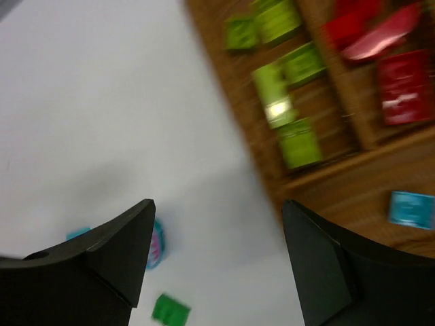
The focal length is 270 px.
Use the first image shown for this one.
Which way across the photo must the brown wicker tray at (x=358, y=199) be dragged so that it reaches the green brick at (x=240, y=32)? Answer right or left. left
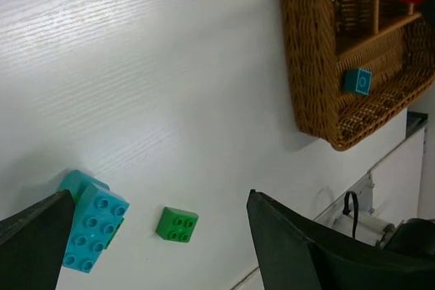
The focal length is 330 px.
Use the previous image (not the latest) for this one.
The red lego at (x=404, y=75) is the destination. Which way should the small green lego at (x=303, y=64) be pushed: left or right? right
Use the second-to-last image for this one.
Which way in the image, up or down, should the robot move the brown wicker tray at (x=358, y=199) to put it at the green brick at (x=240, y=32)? up
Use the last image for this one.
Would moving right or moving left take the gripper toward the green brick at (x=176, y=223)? right
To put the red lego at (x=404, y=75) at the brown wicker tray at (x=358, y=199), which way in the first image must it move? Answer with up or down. down
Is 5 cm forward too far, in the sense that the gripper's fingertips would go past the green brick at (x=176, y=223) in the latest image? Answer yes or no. no
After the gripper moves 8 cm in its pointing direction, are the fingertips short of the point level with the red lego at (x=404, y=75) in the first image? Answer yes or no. yes
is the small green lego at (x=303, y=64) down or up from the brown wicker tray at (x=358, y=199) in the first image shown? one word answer up
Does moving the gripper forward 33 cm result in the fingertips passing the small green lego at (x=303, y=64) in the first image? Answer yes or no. yes
